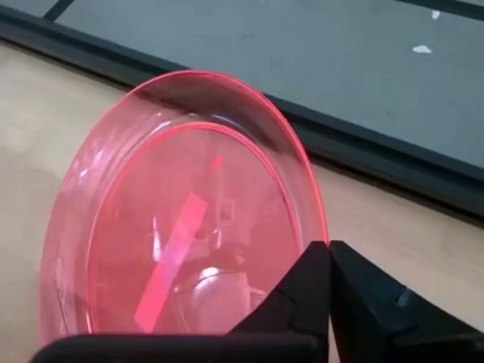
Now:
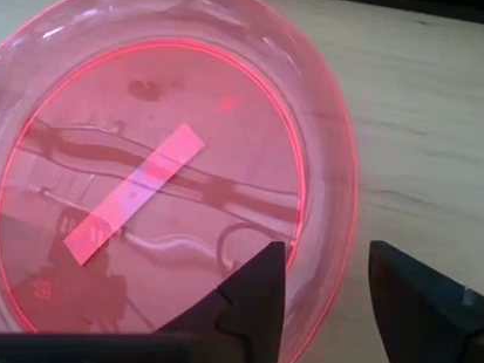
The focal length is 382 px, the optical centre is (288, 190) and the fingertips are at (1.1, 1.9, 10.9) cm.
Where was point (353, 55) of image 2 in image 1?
[350, 216]
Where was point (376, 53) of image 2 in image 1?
[367, 218]
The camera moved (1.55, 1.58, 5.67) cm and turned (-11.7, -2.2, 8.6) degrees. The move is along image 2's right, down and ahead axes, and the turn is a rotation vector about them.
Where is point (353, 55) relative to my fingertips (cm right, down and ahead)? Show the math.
Match in image 1: (350, 216)
Lens distortion: small
Corrected for the turn = (350, 216) rotated by (11.7, 2.2, -8.6) degrees = (363, 127)
Disparity in y = 127 - 55 = 72 px
Pixels from centre = 127 - 190 = -63 px
Depth = (focal length × move down - pixels from centre × move ahead) / disparity = (382 × 1.58 - (-63) × 5.67) / 72 = (603.56 - (-357.21)) / 72 = 960.77 / 72 = 13.3 cm
Right of the camera = (x - centre x) × depth / focal length = (353 - 288) × 13.3 / 382 = 2.3 cm
Down from the camera = (y - centre y) × depth / focal length = (55 - 190) × 13.3 / 382 = -4.7 cm
From the fingertips = (right, down, depth) - fingertips = (2.3, -4.7, 13.3) - (1.1, 1.9, 10.9) = (1.2, -6.6, 2.4) cm
Would closing now pinch that exact spot? no
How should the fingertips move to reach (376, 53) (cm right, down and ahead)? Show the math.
Match in image 1: (367, 218)
Lens distortion: small
Corrected for the turn = (367, 218) rotated by (11.7, 2.2, -8.6) degrees = (381, 126)
Disparity in y = 126 - 53 = 73 px
Pixels from centre = 126 - 190 = -64 px
Depth = (focal length × move down - pixels from centre × move ahead) / disparity = (382 × 1.58 - (-64) × 5.67) / 73 = (603.56 - (-362.88)) / 73 = 966.44 / 73 = 13.2 cm
Right of the camera = (x - centre x) × depth / focal length = (376 - 288) × 13.2 / 382 = 3.0 cm
Down from the camera = (y - centre y) × depth / focal length = (53 - 190) × 13.2 / 382 = -4.7 cm
From the fingertips = (right, down, depth) - fingertips = (3.0, -4.7, 13.2) - (1.1, 1.9, 10.9) = (1.9, -6.6, 2.3) cm
Would closing now pinch that exact spot? no
